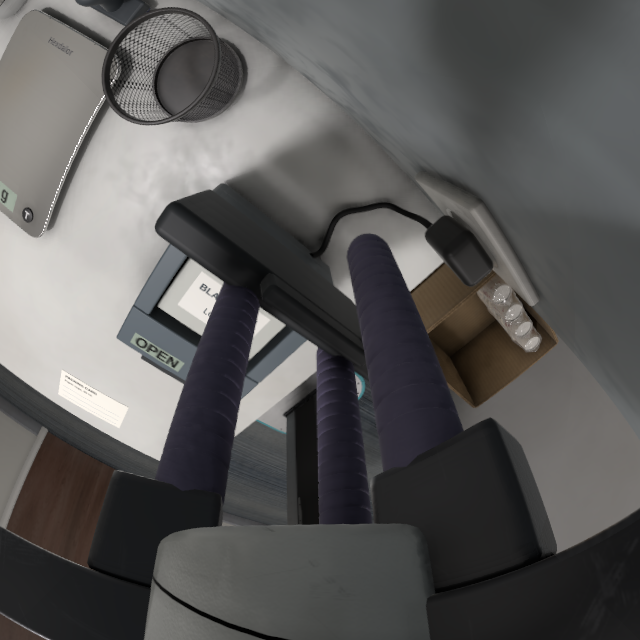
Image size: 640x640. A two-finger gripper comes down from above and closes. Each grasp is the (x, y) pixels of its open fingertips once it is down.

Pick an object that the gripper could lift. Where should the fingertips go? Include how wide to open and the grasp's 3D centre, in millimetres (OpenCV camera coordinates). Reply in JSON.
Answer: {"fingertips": [[190, 40], [209, 8]], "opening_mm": 27, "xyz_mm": [-82, -201, 144]}

